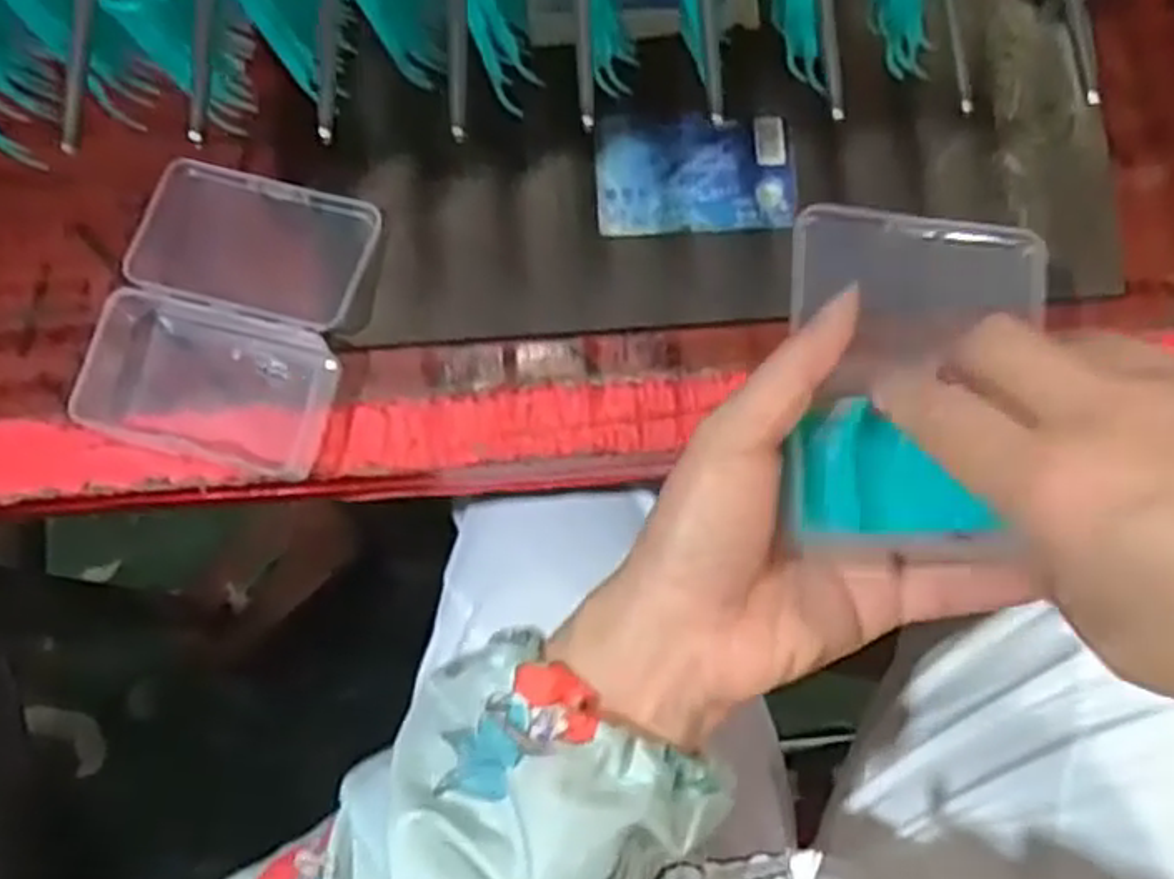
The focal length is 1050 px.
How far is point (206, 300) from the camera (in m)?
0.372
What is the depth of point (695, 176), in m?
0.397
